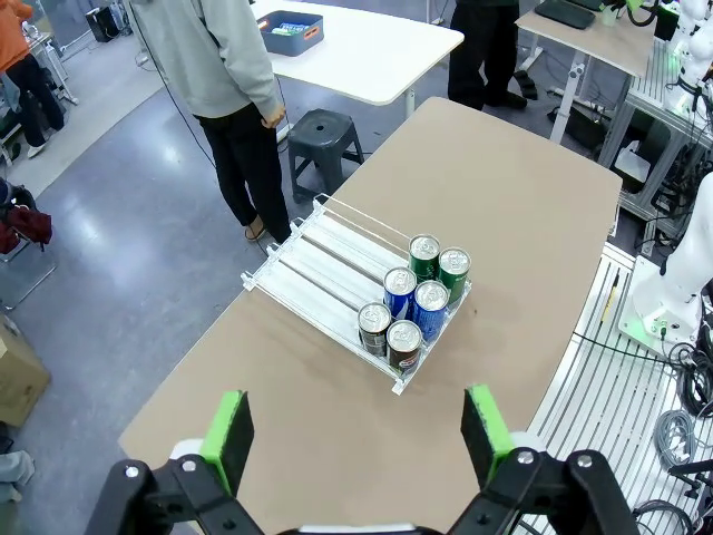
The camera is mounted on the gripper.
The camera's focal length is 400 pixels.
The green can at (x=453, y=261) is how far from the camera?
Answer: about 62.7 centimeters
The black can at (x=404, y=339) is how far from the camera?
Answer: about 58.3 centimeters
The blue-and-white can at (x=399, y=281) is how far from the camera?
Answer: about 61.5 centimeters
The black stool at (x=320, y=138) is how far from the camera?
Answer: about 172.3 centimeters
